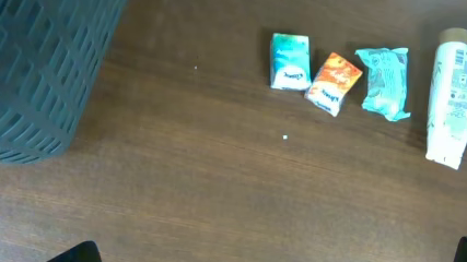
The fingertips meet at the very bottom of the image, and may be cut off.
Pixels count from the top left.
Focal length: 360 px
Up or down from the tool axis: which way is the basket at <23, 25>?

up

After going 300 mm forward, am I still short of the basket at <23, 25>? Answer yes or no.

no

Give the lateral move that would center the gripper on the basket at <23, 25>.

0.169 m left

